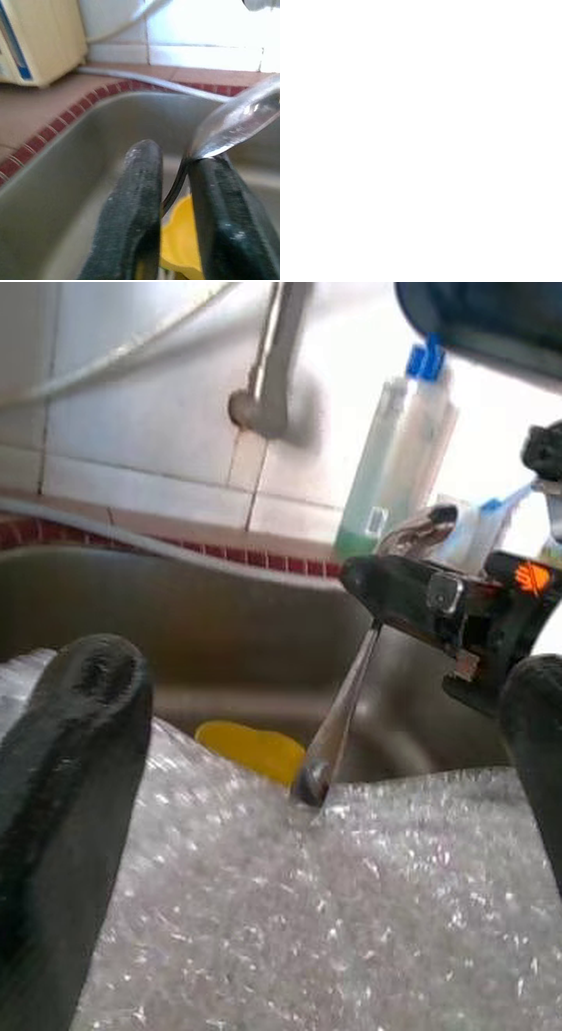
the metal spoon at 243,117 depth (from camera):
80 mm.
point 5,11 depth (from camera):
279 mm.
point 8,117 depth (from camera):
309 mm.
